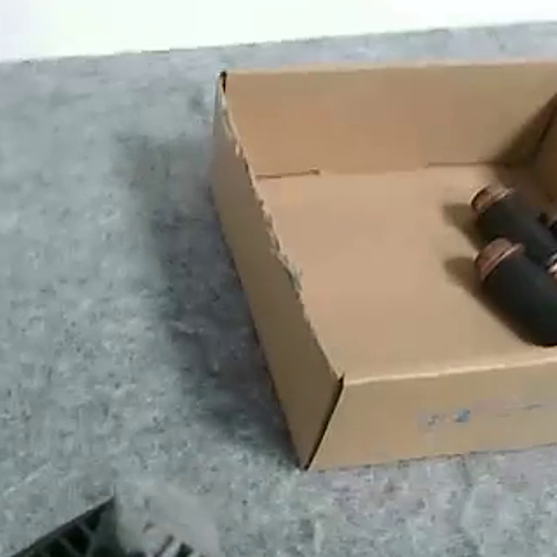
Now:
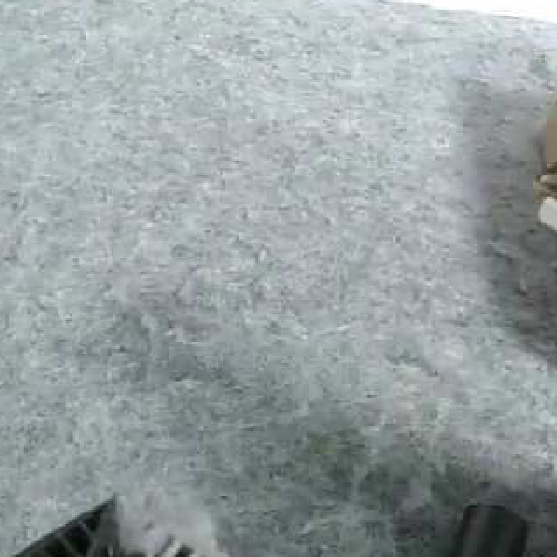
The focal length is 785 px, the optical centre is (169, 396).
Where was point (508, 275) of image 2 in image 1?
[199, 356]
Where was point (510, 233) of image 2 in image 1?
[195, 305]
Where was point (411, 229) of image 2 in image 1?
[91, 331]
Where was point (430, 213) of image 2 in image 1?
[109, 305]
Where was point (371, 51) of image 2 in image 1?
[21, 125]
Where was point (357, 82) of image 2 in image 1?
[11, 167]
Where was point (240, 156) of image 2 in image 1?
out of view
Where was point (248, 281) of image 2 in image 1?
out of view
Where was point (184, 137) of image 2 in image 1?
out of view
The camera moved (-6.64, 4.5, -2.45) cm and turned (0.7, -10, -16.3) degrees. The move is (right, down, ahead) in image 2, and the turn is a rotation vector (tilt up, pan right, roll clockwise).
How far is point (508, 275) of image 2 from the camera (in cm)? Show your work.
Same point in image 1: (199, 356)
Lens distortion: small
With the camera's turn undone = (199, 356) rotated by (-0.7, 10, 16.3) degrees = (346, 395)
Shift in x = 346 − 508 = -162 px
Pixels from centre = 346 − 169 = 177 px
Depth = (focal length × move right − pixels from centre × move ahead) / shift = (785 × (-6.64) − 177 × (-2.45)) / (-162) = (-5212.4 − (-433.65)) / (-162) = -4778.75 / (-162) = 29.5 cm
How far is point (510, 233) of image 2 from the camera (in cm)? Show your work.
Same point in image 1: (195, 305)
Lens distortion: small
With the camera's turn undone = (195, 305) rotated by (-0.7, 10, 16.3) degrees = (356, 343)
Shift in x = 356 − 510 = -154 px
Pixels from centre = 356 − 169 = 187 px
Depth = (focal length × move right − pixels from centre × move ahead) / shift = (785 × (-6.64) − 187 × (-2.45)) / (-154) = (-5212.4 − (-458.15)) / (-154) = -4754.25 / (-154) = 30.9 cm
